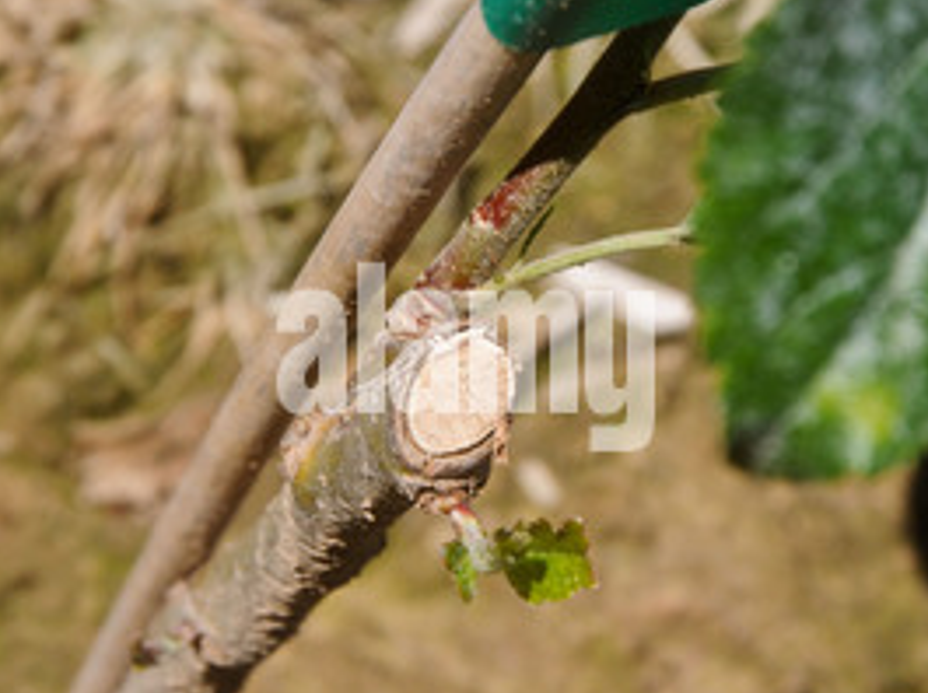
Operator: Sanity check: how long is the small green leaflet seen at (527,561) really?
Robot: 0.025 meters.
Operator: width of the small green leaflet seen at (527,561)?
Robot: 0.013 meters.
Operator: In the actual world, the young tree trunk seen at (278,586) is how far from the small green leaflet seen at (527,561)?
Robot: 0.069 meters.
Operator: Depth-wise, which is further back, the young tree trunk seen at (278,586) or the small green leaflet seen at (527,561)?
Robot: The young tree trunk.
